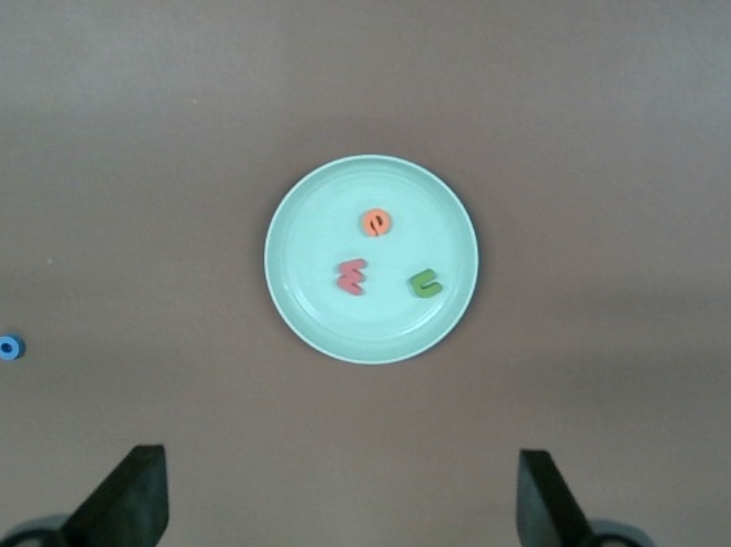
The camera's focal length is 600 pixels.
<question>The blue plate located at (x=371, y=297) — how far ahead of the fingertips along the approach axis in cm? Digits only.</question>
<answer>41.6</answer>
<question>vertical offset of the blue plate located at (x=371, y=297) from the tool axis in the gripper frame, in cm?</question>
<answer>down: 3.9</answer>
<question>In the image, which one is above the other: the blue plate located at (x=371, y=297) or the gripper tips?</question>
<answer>the blue plate located at (x=371, y=297)</answer>
